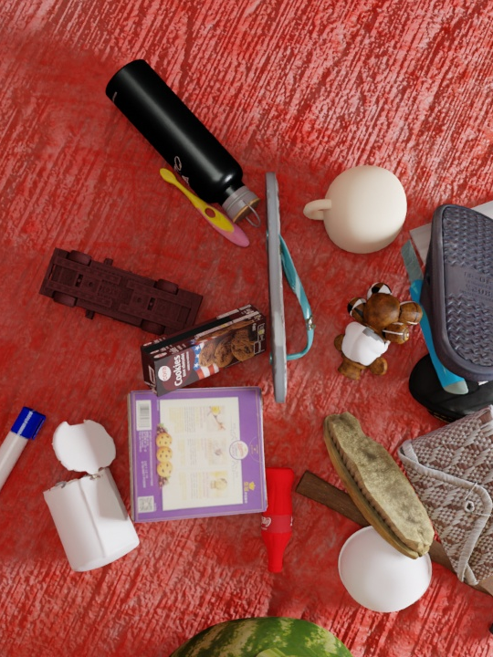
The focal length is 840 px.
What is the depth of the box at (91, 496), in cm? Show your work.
Edges: (63, 421), (101, 567)
Physical size ≈ 16.7 cm
Size in pixels = sqrt((101 - 63)^2 + (567 - 421)^2) = 151 px
Depth = focal length * physical size / size in pixels = 840 * 16.7 / 151 = 92.9 cm
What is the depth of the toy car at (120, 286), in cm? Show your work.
Edges: (47, 270), (195, 322)
Physical size ≈ 17.9 cm
Size in pixels = sqrt((195 - 47)^2 + (322 - 270)^2) = 157 px
Depth = focal length * physical size / size in pixels = 840 * 17.9 / 157 = 95.8 cm
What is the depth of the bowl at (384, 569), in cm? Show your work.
Edges: (339, 552), (424, 593)
Physical size ≈ 10.9 cm
Size in pixels = sqrt((424 - 339)^2 + (593 - 552)^2) = 94 px
Depth = focal length * physical size / size in pixels = 840 * 10.9 / 94 = 97.4 cm
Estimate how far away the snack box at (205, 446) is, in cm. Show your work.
Edges: (129, 454), (264, 454)
Physical size ≈ 15.2 cm
Size in pixels = 264 - 129 = 135 px
Depth = focal length * physical size / size in pixels = 840 * 15.2 / 135 = 94.6 cm
